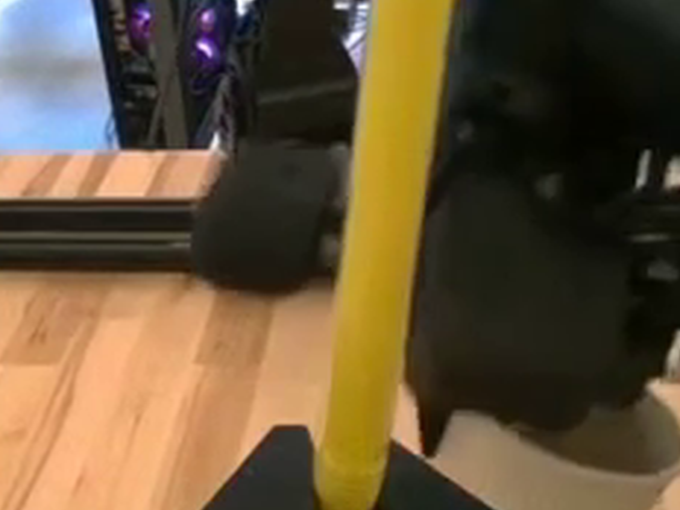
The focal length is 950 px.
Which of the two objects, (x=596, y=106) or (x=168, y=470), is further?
(x=168, y=470)

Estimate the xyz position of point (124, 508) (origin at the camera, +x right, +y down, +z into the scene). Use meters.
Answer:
(-0.118, 0.139, 0.503)

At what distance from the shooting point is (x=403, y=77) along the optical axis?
0.244 feet

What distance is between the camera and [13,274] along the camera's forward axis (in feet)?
2.304

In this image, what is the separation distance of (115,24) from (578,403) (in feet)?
8.300

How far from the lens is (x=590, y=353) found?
0.242 meters

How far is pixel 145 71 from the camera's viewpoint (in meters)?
2.579

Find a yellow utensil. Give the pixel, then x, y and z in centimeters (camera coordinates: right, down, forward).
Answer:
(391, 124), at (0.4, -1.0, 7.6)

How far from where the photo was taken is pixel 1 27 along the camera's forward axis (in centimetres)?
381.3

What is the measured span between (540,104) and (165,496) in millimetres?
357

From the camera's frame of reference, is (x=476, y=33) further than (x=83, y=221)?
No

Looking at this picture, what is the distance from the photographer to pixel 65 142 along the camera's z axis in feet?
9.531

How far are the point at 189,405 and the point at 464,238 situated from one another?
36.3 centimetres

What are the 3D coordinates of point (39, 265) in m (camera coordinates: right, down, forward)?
(-0.230, 0.008, 0.707)

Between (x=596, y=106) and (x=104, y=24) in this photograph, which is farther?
(x=104, y=24)

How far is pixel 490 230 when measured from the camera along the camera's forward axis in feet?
0.800

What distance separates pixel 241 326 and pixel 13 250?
204 millimetres

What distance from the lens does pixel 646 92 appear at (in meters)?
0.198
